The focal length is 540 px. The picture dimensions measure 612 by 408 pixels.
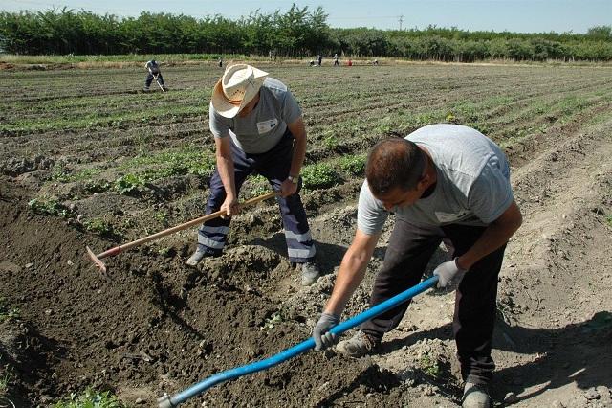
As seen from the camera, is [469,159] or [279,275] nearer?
[469,159]

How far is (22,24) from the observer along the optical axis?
3828cm

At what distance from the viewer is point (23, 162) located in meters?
7.32

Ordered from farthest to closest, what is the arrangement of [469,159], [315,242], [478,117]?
1. [478,117]
2. [315,242]
3. [469,159]

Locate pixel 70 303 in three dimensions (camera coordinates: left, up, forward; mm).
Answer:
(1881, -790, 4277)

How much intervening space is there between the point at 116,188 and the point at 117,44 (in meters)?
40.0

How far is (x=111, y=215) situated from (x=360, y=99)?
1136cm

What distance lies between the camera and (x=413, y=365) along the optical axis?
3.50 metres

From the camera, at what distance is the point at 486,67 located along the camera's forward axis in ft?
137

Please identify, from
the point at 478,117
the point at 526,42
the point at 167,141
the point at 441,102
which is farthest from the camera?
the point at 526,42

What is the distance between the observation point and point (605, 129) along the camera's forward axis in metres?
11.1

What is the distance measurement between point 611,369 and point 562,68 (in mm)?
43645

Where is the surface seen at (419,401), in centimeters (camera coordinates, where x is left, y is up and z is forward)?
(-67, -117, 318)

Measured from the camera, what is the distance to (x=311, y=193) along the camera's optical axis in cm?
662

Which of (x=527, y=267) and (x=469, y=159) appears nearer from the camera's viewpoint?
(x=469, y=159)

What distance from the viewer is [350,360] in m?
3.47

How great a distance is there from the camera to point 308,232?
4762mm

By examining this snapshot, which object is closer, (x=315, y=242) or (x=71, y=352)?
(x=71, y=352)

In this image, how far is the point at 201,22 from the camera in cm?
4991

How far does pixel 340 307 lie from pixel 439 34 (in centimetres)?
6405

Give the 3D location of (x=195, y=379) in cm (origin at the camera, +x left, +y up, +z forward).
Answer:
(72, -114, 349)

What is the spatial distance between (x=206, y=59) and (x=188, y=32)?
10789 mm

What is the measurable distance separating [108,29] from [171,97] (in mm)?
30580
